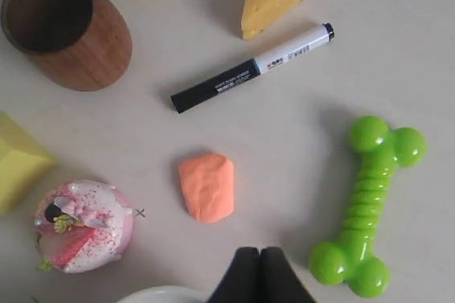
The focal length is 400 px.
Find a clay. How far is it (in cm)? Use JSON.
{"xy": [206, 174], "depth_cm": 31.5}
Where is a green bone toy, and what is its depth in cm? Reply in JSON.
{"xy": [347, 260], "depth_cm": 29.1}
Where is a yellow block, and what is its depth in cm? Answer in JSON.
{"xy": [26, 161], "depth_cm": 30.0}
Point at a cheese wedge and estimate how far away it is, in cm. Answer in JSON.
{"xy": [265, 5], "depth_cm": 31.7}
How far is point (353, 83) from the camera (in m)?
0.338
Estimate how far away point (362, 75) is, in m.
0.339
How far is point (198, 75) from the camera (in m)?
0.342
